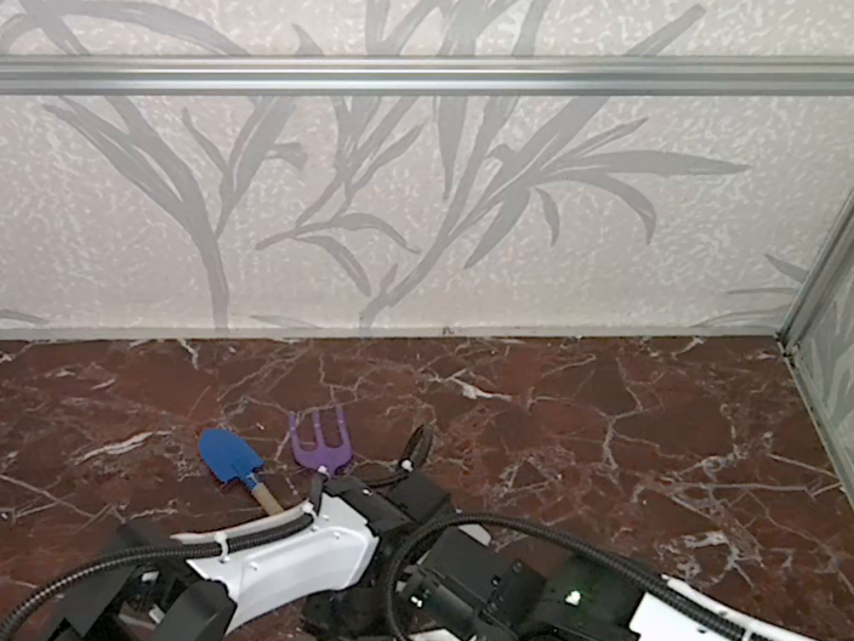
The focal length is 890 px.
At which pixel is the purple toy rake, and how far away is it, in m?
(320, 455), 1.118 m
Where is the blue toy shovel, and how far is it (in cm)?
(229, 458), 111.1 cm
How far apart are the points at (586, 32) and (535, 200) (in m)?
0.223
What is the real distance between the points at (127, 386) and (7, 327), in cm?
22.7
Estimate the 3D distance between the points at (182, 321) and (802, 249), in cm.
85.4
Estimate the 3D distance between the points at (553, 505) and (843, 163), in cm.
54.7
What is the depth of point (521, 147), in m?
1.076
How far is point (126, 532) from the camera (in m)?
0.562
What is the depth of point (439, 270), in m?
1.218
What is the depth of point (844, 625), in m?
0.971
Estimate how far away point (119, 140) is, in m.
1.057
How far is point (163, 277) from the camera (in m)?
1.222
